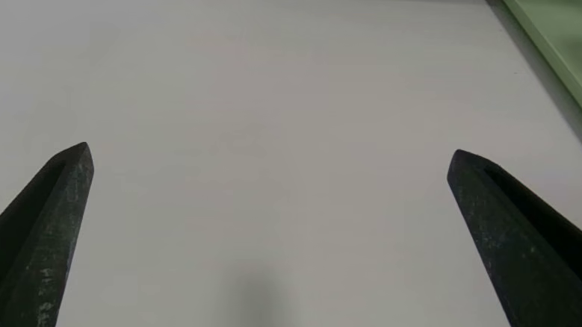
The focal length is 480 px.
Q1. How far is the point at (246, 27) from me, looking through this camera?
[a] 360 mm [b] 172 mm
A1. a

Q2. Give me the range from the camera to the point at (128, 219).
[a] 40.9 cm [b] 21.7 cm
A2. b

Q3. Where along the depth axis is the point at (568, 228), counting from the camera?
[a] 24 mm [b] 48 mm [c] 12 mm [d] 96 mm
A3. d

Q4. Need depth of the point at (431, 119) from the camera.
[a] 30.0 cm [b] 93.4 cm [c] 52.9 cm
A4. a

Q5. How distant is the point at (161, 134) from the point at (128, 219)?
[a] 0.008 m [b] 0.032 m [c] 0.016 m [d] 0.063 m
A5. d

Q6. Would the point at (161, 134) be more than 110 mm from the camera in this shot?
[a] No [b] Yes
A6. b

